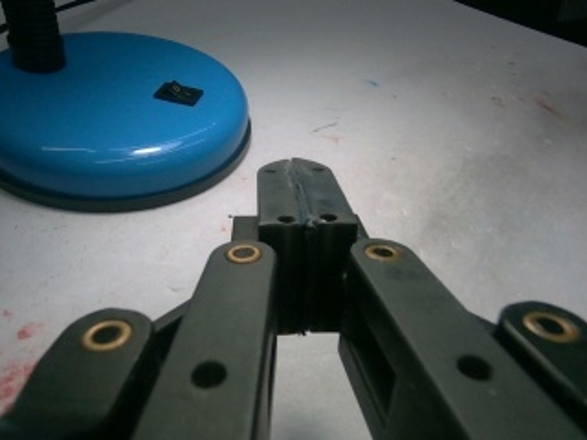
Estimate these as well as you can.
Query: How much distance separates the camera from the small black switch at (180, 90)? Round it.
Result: Looks like 20 centimeters.
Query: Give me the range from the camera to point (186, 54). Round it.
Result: Estimated at 23 centimeters.
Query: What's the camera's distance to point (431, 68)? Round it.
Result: Point (431, 68) sits about 36 centimeters away.
